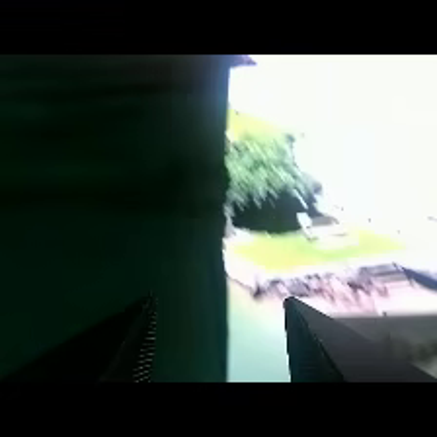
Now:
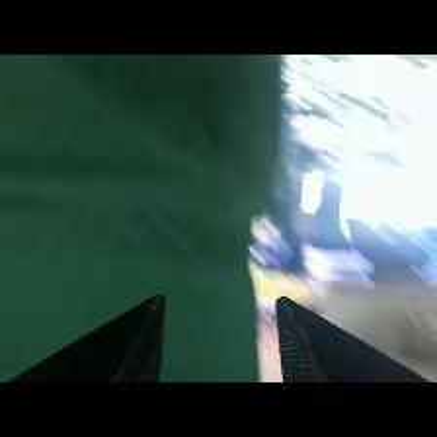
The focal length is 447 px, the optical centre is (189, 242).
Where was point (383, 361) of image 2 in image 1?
on the gripper
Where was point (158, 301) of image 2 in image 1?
on the gripper
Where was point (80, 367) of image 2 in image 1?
on the gripper
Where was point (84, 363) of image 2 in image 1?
on the gripper
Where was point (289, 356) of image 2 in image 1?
on the gripper
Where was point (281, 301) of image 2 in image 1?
on the gripper
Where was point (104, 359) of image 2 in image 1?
on the gripper
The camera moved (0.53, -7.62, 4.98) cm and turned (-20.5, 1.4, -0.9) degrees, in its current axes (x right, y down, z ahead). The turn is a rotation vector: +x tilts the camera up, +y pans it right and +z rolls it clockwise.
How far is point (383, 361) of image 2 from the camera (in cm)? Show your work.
Match in image 1: it moves with the camera, so can't triangulate
Depth by eye ≈ 11.0 cm
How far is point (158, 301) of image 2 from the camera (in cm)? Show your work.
Match in image 1: it moves with the camera, so can't triangulate
Depth by eye ≈ 15.6 cm
